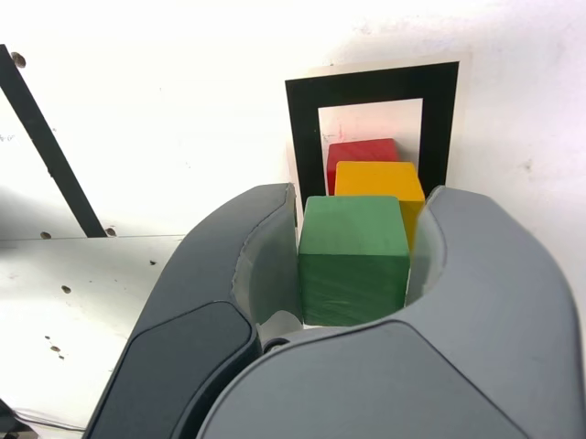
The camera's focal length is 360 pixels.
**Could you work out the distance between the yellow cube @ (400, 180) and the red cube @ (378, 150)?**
Approximately 45 millimeters.

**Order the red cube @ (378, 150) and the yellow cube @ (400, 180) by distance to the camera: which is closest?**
the yellow cube

